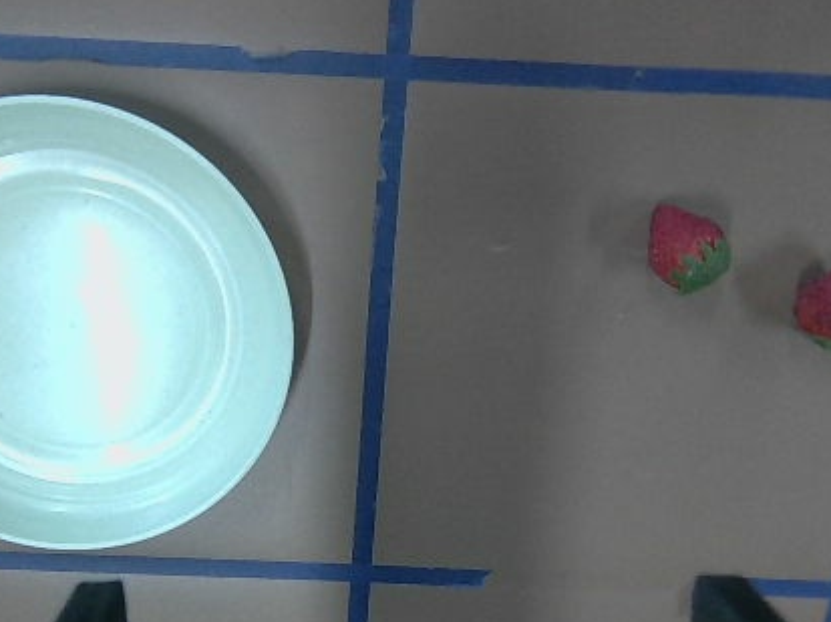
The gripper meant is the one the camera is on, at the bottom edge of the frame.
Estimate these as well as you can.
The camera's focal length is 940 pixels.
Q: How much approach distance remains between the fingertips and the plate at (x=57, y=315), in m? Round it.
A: Looks like 0.26 m.
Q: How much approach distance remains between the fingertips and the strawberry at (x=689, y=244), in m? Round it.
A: Looks like 0.24 m.
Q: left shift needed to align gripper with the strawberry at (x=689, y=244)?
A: No.
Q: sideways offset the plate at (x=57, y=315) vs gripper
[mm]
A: Maybe 141 mm left.
